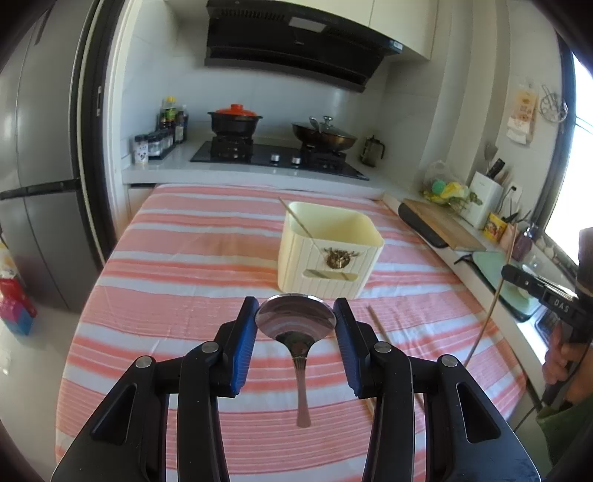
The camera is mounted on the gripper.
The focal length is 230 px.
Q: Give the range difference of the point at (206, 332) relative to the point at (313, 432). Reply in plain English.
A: 9.3 cm more distance.
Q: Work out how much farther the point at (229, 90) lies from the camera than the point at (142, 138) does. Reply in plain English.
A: About 37.9 cm.
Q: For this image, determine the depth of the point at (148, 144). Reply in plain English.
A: 68.0 cm or so.
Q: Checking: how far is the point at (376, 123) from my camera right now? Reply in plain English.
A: It's roughly 125.3 cm from the lens.
